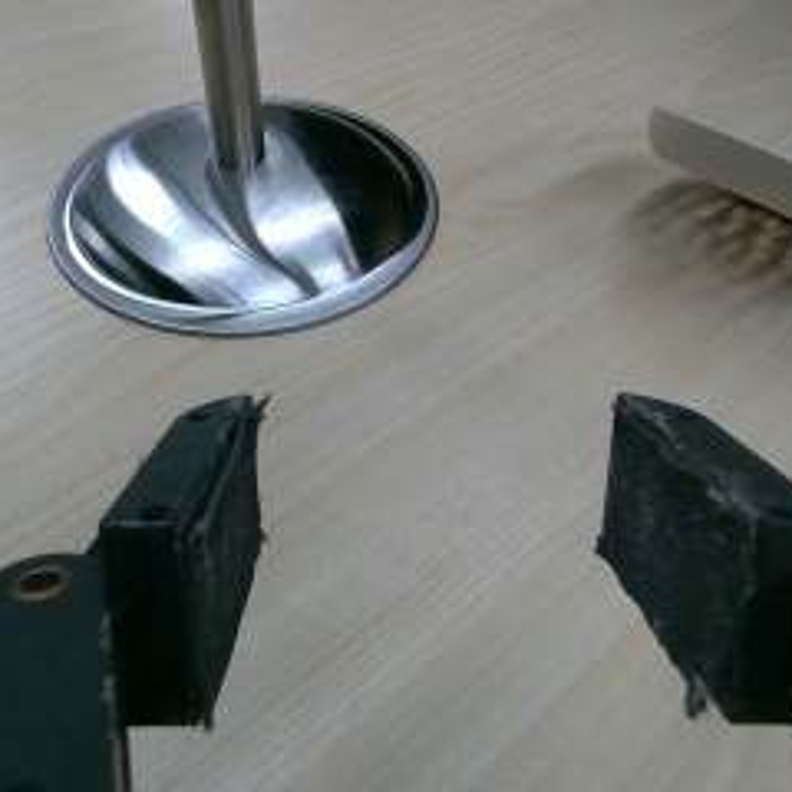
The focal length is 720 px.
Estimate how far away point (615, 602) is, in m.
0.176
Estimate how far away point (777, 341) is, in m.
0.239
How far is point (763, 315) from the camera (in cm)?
24.6
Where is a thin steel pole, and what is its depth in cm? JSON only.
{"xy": [245, 123], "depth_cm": 24.6}
